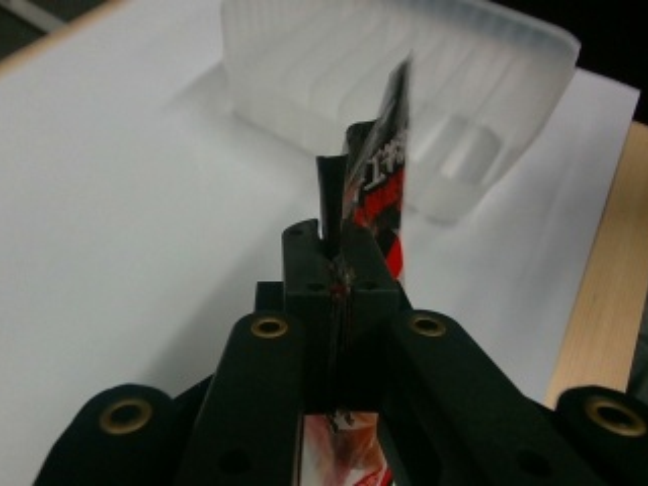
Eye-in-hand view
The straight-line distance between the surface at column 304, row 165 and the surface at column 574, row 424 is 0.309 meters.
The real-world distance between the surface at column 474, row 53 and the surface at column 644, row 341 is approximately 0.271 meters.
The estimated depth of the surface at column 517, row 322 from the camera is 0.298 meters.
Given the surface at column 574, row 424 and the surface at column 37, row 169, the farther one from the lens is the surface at column 37, row 169.
